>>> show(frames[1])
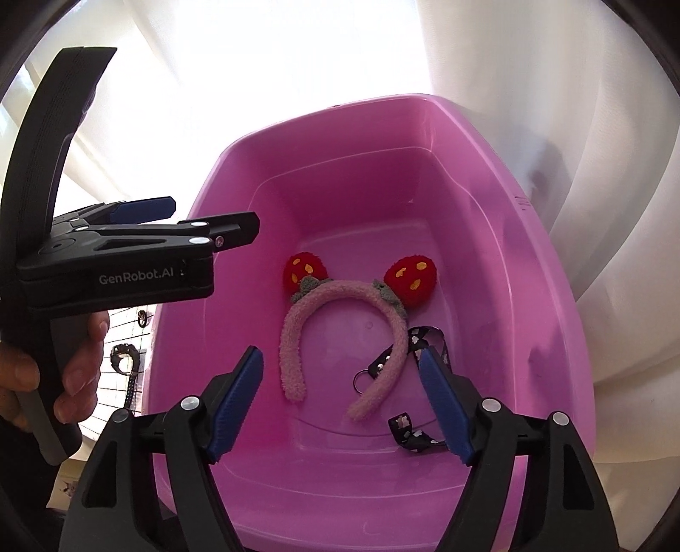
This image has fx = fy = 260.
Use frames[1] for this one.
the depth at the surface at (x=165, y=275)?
About 7 cm
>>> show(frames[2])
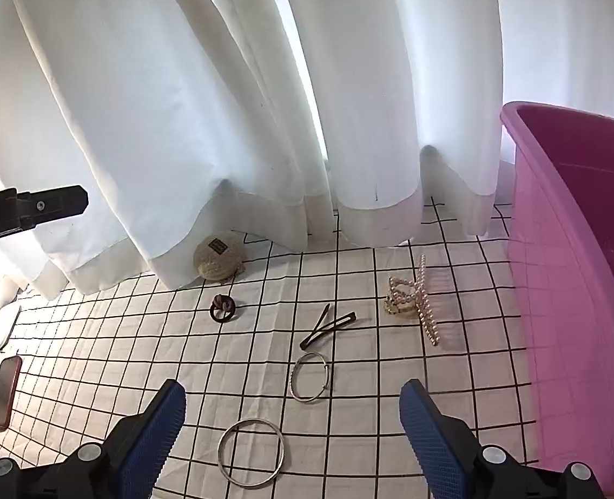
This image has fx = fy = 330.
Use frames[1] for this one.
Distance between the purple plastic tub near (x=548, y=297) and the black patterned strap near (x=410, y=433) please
About 20 cm
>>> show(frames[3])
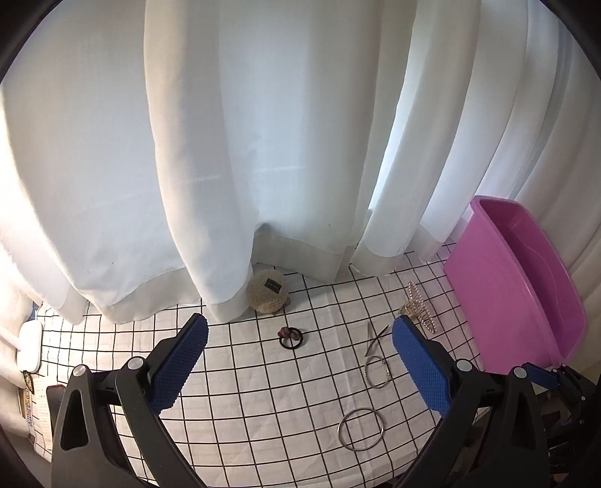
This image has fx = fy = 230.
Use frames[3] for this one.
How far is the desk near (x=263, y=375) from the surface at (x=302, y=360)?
About 6 cm
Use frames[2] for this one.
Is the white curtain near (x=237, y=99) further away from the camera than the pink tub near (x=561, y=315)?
Yes
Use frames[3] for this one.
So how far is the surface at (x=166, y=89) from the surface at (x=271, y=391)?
About 37 cm
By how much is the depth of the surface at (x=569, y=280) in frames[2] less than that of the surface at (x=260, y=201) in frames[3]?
18 cm
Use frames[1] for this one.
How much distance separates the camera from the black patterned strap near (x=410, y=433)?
About 23 cm
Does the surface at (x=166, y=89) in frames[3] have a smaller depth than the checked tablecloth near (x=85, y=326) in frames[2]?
Yes
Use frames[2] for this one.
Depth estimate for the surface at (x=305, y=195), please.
About 40 cm
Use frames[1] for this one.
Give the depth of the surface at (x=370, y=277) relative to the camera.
About 33 cm
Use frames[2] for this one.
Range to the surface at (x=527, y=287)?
About 28 cm
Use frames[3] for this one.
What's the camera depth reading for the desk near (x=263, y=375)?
About 30 cm
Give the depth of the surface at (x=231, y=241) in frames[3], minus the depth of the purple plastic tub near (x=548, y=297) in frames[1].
16 cm
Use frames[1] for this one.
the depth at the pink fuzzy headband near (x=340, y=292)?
About 30 cm
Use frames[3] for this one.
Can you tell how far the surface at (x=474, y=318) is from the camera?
About 35 cm
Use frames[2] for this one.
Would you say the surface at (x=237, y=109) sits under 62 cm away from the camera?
Yes
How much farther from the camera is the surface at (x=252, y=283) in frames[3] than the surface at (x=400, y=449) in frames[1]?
13 cm
